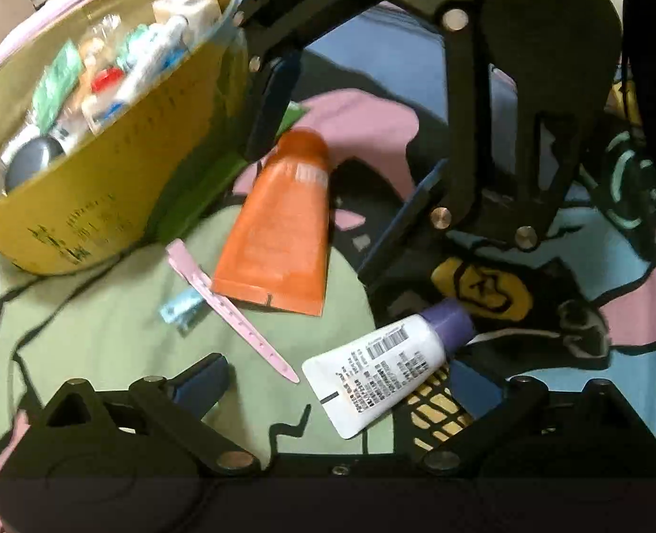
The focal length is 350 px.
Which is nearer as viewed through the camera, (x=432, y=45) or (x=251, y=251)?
(x=251, y=251)

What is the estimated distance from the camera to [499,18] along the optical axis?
76 mm

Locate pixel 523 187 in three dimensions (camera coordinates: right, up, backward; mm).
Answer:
(60, 25, -95)

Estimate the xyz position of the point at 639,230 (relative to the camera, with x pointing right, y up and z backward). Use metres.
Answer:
(0.194, 0.024, -0.156)

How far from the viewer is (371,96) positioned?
8.25 inches

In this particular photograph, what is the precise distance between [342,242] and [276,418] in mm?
87

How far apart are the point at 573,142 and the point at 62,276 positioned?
0.853ft

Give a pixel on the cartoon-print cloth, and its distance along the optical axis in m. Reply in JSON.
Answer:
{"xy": [105, 333], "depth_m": 0.156}

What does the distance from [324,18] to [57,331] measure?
0.21 meters

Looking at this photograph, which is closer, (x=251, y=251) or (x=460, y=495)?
(x=460, y=495)

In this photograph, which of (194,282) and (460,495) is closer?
(460,495)

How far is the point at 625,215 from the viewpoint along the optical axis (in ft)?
0.53

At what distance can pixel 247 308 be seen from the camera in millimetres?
158

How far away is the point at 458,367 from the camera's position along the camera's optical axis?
11.9 centimetres

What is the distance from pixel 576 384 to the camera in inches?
5.19

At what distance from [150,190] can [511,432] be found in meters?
0.19

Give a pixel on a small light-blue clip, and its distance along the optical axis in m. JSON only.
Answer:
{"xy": [180, 307], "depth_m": 0.155}

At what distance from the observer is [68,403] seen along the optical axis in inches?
2.76

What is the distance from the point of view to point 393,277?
164 mm

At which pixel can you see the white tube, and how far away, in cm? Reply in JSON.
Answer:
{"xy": [381, 367], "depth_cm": 13.3}
